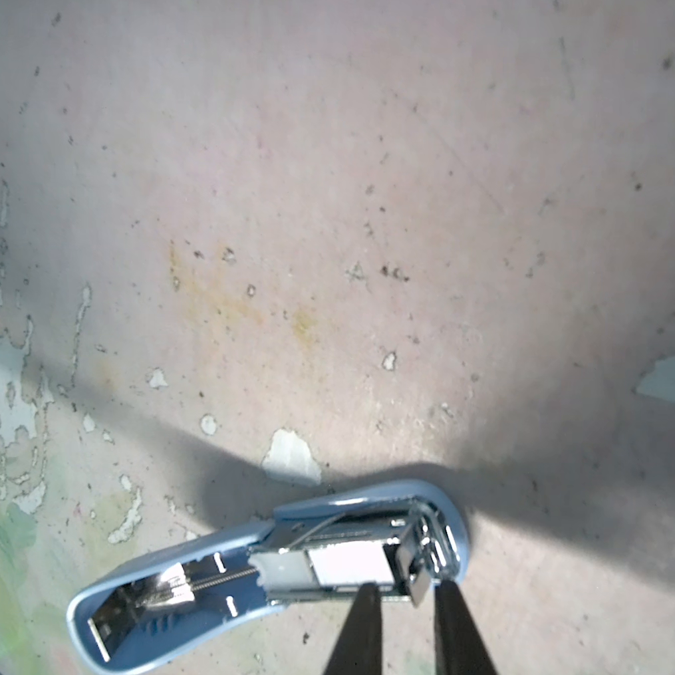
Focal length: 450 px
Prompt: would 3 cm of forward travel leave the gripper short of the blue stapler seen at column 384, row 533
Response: No.

